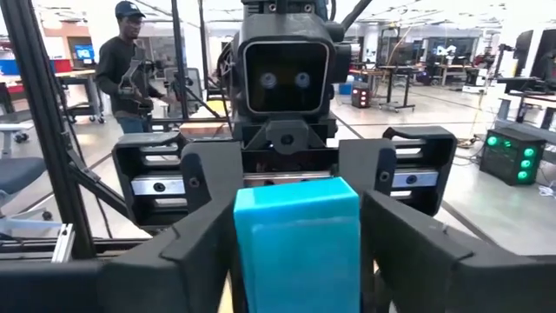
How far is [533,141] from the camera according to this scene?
2693 mm

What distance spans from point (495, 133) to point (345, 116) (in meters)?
2.569

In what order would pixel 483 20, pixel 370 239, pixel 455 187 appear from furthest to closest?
pixel 483 20
pixel 455 187
pixel 370 239

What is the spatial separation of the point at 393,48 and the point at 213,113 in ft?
14.686

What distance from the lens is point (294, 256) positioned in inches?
3.08

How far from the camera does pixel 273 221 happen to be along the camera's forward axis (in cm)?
7.6

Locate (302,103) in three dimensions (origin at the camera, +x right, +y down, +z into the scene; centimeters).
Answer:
(1.4, -2.9, 15.9)

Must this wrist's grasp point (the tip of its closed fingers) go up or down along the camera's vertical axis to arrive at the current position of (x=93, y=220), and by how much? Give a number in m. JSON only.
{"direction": "down", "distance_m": 0.139}

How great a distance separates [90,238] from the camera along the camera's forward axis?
23.60 inches

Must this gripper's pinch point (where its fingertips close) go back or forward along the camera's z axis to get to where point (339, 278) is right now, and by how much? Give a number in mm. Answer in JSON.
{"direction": "back", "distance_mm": 29}

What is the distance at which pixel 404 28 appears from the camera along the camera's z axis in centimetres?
517.4

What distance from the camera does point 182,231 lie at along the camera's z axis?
0.072m

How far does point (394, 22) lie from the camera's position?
5.119 meters

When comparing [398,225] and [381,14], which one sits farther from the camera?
[381,14]

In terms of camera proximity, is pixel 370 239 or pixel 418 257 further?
pixel 370 239

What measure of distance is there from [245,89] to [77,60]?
19.736 feet

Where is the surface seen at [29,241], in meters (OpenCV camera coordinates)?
(-0.577, 0.200, 0.655)

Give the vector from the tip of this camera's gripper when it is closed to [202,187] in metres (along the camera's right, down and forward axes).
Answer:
(-0.046, -0.003, 0.027)

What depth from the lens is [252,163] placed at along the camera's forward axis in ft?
0.518

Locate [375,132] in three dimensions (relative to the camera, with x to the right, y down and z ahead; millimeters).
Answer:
(1524, -356, 4352)

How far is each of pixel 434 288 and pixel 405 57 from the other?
20.116 ft

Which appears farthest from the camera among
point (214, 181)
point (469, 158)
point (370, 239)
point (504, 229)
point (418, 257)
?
point (469, 158)

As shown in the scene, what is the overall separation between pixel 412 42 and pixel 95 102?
5.702 meters

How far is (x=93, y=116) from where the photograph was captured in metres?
4.668

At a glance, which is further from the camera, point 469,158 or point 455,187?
point 469,158

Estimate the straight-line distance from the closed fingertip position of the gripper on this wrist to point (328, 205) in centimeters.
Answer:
3.4
